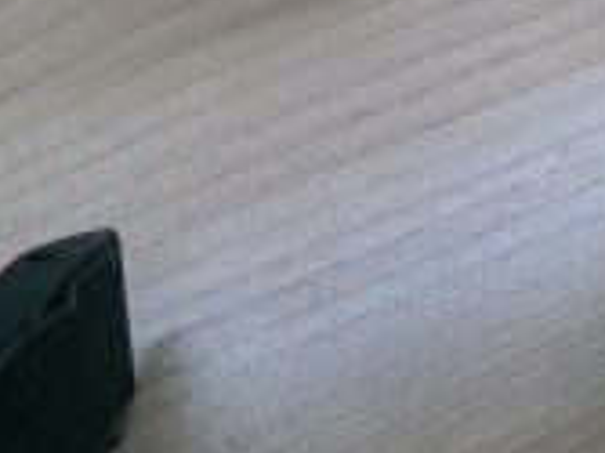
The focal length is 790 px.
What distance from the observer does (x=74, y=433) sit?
0.078 m

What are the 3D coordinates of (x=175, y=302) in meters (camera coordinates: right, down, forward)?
(-0.017, 0.011, 0.111)

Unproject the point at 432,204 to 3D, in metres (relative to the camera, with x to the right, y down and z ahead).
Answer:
(0.020, -0.003, 0.116)

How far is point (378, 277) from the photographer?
0.111 metres

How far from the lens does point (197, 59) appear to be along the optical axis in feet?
0.432

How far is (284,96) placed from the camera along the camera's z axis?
0.417ft

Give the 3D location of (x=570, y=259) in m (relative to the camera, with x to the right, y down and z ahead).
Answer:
(0.038, 0.005, 0.110)

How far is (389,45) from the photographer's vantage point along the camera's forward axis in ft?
0.430

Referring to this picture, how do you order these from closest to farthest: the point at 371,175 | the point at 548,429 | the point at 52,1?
1. the point at 548,429
2. the point at 371,175
3. the point at 52,1

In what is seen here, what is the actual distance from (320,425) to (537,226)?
0.043 m

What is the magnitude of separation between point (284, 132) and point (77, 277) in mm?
52

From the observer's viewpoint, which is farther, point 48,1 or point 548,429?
point 48,1

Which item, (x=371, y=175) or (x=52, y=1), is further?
(x=52, y=1)

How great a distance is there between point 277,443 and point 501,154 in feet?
0.180

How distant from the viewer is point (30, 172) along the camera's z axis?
0.403ft

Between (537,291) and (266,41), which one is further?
(266,41)

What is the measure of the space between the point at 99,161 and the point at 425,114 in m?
0.051

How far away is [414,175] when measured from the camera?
119 mm

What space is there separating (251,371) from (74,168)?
43 millimetres

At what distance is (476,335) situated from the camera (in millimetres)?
106

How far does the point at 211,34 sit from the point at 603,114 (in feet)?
0.215

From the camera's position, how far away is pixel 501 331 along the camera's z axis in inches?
4.17

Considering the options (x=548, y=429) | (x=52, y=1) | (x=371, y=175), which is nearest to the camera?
(x=548, y=429)
